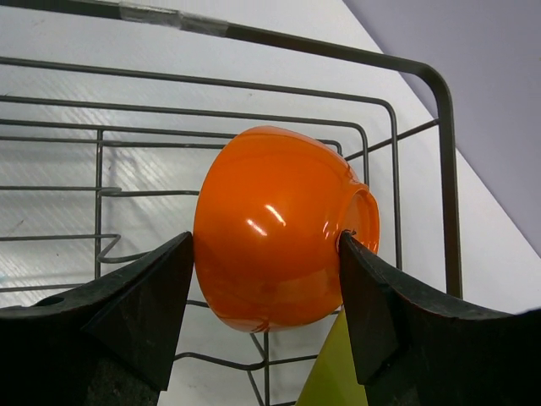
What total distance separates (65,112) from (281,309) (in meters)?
0.20

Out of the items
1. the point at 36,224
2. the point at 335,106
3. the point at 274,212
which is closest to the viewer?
the point at 274,212

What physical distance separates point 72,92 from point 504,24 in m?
0.30

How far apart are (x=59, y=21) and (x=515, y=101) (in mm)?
341

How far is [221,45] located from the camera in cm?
26.4

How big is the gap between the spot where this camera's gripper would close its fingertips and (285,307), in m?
0.03

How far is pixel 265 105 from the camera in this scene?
0.886 feet

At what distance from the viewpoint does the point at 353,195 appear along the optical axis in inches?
6.24

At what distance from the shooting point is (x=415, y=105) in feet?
1.02

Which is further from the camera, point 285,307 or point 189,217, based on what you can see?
point 189,217

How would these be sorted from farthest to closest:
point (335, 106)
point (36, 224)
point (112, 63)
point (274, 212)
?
point (335, 106)
point (112, 63)
point (36, 224)
point (274, 212)

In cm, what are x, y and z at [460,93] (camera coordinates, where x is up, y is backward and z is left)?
(9.2, -28.2, -15.6)

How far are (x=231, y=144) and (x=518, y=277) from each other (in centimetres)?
33.6

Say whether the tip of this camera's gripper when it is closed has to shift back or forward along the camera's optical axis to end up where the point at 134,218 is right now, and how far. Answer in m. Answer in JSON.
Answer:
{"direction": "forward", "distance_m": 0.087}

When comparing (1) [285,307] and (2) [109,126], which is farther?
(2) [109,126]

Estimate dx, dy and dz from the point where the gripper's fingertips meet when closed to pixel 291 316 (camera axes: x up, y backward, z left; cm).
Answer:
(-3.4, -0.3, -1.2)

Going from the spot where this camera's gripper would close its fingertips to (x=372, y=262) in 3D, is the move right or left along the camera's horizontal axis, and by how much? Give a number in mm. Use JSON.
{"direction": "right", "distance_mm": 36}

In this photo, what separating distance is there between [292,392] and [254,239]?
0.586 feet

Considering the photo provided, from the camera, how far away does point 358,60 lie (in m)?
0.17

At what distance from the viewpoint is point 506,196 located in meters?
0.33

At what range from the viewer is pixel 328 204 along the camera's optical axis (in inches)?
5.81

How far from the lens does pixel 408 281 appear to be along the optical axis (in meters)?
0.09

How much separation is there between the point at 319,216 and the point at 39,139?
0.659 feet

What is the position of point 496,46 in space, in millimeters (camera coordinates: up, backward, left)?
(110, -233, -156)

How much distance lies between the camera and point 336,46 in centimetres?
16.2

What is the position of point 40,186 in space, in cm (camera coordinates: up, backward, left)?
(1.0, -22.1, 15.9)
